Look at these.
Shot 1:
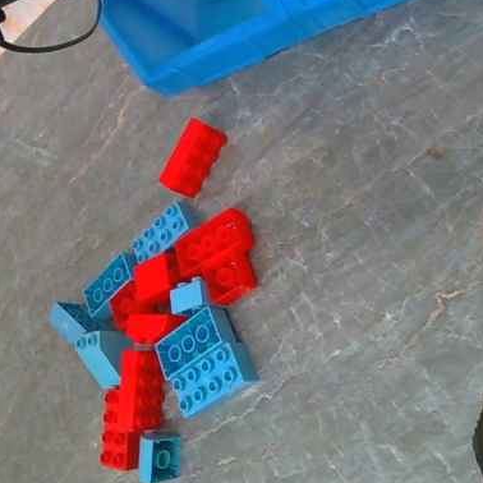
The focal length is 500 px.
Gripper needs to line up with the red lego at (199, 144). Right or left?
left
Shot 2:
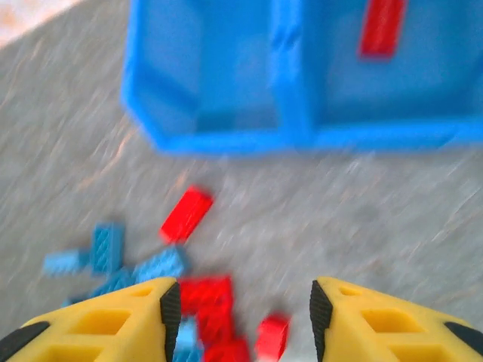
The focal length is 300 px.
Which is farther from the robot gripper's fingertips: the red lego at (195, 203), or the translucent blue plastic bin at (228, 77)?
translucent blue plastic bin
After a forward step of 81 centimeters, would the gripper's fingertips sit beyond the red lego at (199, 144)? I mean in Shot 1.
Yes
